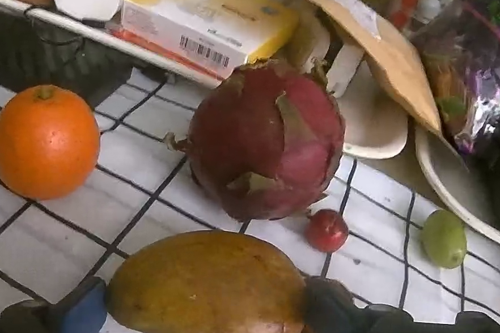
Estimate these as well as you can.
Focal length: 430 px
Query: If the two objects switched spots, which would shift right in the camera's view, the orange @ (43, 145) or the small red fruit @ (327, 230)?
Result: the orange
Query: From which side of the photo should a sideways-moving cover start so that the orange @ (43, 145) stays visible longer than the small red fruit @ (327, 230), right or left?
Result: right
Query: Is a small cleared corner of the counter enough for the orange @ (43, 145) if it's enough for the small red fruit @ (327, 230)?
Result: no
Query: If each had a box made to fit it snugly and you swapped their boxes, which would rattle around loosely, the dragon fruit @ (264, 140) or the small red fruit @ (327, 230)?
Result: the small red fruit
